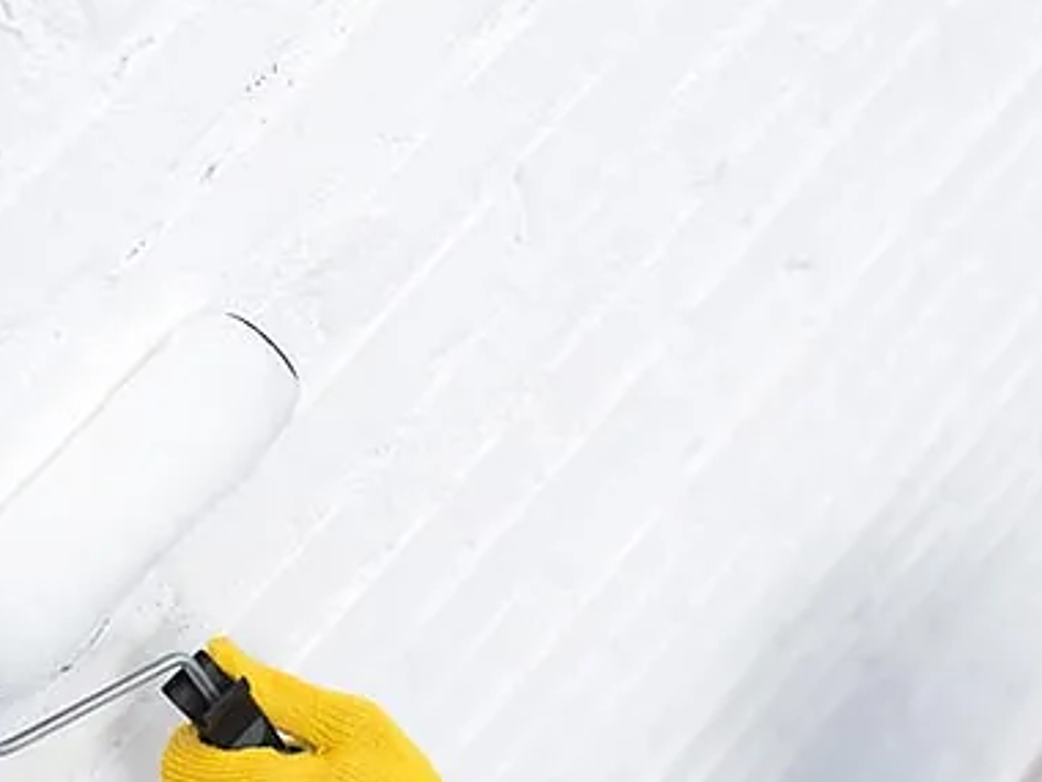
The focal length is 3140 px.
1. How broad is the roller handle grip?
0.1 ft
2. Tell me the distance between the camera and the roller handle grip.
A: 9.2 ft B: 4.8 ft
B: 4.8 ft
